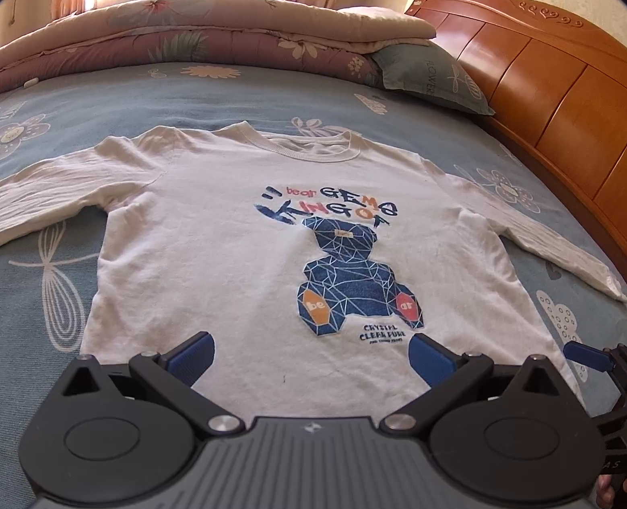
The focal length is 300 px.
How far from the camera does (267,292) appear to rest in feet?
0.665

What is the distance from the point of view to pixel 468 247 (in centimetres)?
31.0

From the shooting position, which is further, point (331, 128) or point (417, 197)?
point (331, 128)

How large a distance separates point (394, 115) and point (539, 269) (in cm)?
46.6

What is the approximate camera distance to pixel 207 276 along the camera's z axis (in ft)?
0.659

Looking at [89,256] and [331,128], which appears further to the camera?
[331,128]

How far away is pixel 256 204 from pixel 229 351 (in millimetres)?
148

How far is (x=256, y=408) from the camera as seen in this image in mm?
147

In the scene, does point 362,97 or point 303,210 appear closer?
point 303,210

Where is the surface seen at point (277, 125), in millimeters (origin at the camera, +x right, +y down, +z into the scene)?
(-55, -197, 425)

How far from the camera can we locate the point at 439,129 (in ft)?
2.166

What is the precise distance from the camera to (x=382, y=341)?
0.192m

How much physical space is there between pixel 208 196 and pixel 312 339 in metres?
0.165

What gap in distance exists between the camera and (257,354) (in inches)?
6.68

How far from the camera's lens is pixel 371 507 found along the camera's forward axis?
34 mm

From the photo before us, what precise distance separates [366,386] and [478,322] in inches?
5.23

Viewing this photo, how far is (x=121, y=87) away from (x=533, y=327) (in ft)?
2.591

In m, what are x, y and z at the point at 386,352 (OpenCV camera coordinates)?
(0.048, 0.065, 0.187)

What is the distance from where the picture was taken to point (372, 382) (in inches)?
6.72

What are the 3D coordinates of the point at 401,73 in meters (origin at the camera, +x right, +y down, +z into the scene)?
(0.258, -0.537, 0.742)

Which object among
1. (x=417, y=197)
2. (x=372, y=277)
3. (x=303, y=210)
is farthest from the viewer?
(x=417, y=197)

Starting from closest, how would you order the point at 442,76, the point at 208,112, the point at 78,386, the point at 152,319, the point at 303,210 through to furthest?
the point at 78,386 < the point at 152,319 < the point at 303,210 < the point at 208,112 < the point at 442,76

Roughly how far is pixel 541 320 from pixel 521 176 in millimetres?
557
